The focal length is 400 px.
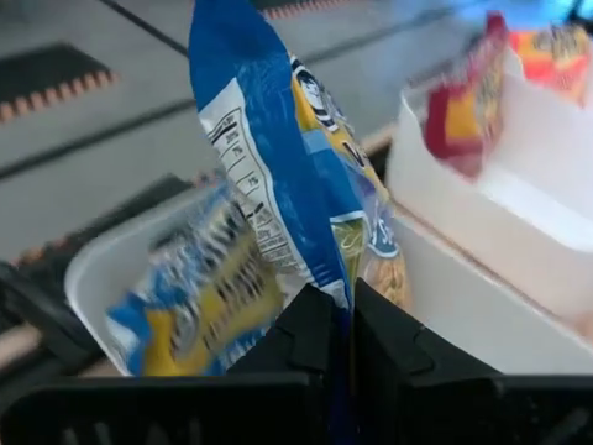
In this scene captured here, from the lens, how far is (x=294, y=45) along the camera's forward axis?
7.479 feet

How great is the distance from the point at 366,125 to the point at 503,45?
1.553m

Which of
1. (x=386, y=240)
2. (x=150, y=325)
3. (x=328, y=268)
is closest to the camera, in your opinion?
(x=328, y=268)

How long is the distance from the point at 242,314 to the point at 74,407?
114 mm

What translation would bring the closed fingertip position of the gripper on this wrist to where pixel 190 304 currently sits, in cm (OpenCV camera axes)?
(-4.9, 1.0, 3.5)

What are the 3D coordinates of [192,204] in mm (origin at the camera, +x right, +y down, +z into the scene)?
(-47, -8, 182)

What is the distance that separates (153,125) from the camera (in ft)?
5.574

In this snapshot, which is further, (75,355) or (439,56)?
(439,56)

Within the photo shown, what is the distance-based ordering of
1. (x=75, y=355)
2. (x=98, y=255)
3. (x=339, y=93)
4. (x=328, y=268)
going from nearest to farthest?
(x=328, y=268)
(x=98, y=255)
(x=75, y=355)
(x=339, y=93)

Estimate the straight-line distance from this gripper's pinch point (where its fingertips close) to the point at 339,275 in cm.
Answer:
2.0

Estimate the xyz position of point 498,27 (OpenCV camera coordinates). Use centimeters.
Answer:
(15.5, -15.0, 30.4)

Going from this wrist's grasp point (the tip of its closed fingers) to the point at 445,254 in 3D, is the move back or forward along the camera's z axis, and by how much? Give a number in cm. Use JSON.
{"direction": "forward", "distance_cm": 9.0}

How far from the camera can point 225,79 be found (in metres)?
0.098

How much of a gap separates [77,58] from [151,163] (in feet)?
2.796

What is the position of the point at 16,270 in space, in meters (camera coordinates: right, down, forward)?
(-0.144, 0.024, 0.204)

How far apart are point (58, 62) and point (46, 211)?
0.978 meters

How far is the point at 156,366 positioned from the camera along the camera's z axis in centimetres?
13.6

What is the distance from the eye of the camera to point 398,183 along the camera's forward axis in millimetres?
319

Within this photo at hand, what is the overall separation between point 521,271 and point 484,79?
0.443 feet

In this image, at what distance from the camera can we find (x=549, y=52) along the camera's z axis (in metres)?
0.393

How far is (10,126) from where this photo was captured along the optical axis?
1.554 m

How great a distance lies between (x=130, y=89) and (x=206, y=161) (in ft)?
1.886

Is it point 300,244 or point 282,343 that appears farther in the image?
point 300,244

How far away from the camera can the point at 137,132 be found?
1.655 meters

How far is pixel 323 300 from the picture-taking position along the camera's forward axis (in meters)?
0.087

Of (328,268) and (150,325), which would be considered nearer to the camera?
(328,268)

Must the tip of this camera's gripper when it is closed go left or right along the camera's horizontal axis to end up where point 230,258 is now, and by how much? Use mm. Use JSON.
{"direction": "left", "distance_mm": 36}
